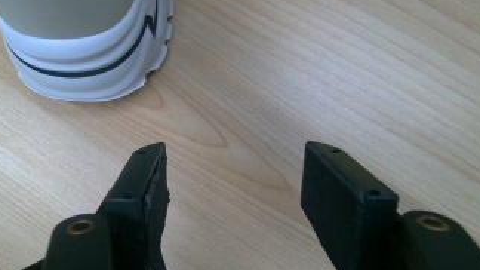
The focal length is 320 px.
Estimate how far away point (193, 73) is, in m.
0.174
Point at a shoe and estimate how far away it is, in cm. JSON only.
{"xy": [85, 14], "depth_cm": 12.1}
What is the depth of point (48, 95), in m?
0.156
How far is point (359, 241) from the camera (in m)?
0.073
